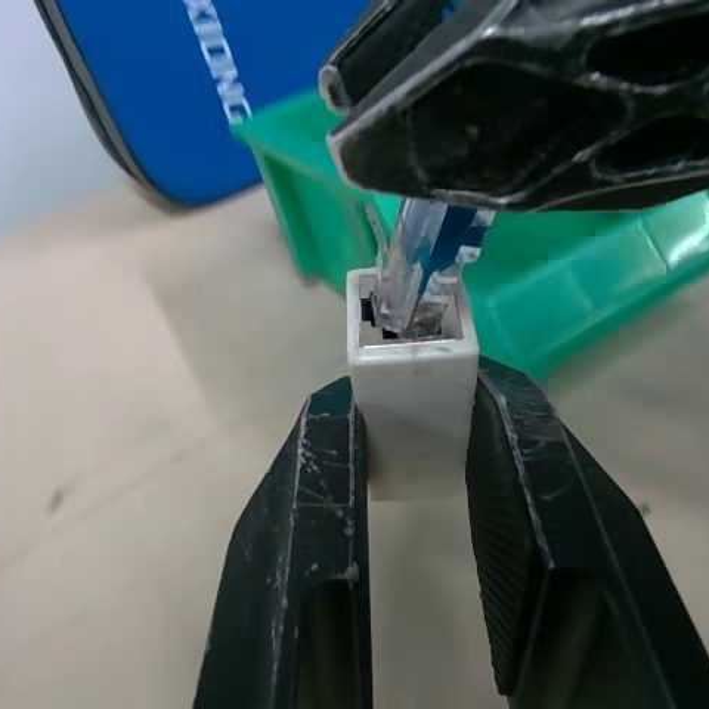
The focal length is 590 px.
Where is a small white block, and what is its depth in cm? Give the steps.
Location: (412, 387)
Edges: (352, 384), (474, 384)
Span in the image = 474 - 352 = 122 px
True span: about 1.7 cm
Distance from the camera = focal length * true span / span in the image = 590 * 1.7 / 122 = 8.2 cm
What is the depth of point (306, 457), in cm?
7.0
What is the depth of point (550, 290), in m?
0.179
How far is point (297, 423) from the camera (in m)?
0.078
